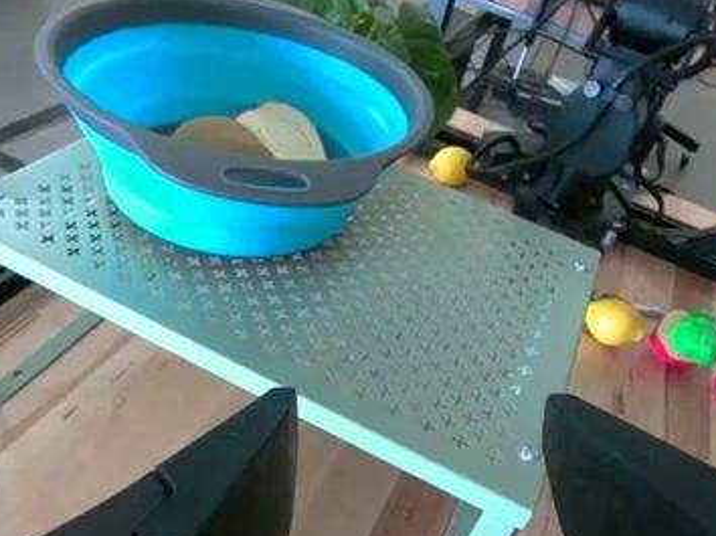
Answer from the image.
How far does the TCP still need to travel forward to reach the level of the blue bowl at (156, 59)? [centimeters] 32.3cm
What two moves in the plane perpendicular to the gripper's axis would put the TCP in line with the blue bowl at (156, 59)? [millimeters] 133mm to the left / 67mm up
